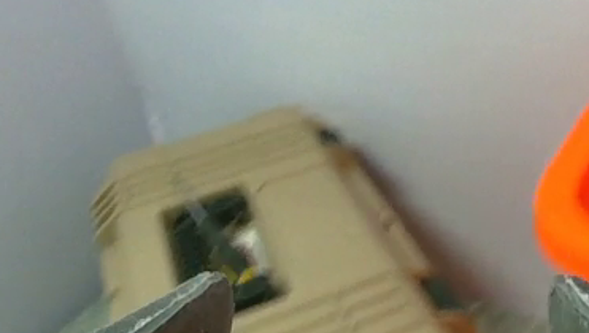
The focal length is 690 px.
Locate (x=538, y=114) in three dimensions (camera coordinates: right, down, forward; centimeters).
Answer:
(22.1, -4.7, 59.8)

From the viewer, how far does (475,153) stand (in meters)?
0.67

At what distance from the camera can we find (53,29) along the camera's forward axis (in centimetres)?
83.8

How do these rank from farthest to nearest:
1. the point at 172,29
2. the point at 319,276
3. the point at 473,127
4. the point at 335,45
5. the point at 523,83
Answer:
the point at 172,29 > the point at 335,45 > the point at 473,127 > the point at 523,83 > the point at 319,276

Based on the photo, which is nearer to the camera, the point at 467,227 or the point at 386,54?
the point at 386,54

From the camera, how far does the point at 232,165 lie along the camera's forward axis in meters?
0.68

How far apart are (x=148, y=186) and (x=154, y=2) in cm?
25.8

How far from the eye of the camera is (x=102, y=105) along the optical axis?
35.71 inches

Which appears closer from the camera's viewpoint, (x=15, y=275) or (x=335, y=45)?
(x=335, y=45)

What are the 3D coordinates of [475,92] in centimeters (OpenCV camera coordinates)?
(16.9, -6.9, 62.9)

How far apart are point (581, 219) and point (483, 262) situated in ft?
1.57

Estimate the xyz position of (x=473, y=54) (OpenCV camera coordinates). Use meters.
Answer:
(0.162, -0.101, 0.610)

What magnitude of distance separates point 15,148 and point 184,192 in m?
0.27

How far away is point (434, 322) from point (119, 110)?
58.8 centimetres

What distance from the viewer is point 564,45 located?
54.9 centimetres

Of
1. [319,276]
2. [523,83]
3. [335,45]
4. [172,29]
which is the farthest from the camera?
[172,29]

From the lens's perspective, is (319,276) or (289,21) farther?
(289,21)

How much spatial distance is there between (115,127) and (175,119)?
7.4cm

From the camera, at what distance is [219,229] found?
60.5cm

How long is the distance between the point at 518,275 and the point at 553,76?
0.809ft

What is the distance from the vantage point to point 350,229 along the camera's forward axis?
22.27 inches

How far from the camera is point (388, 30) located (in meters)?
0.65

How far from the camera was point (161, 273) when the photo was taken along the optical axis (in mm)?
572
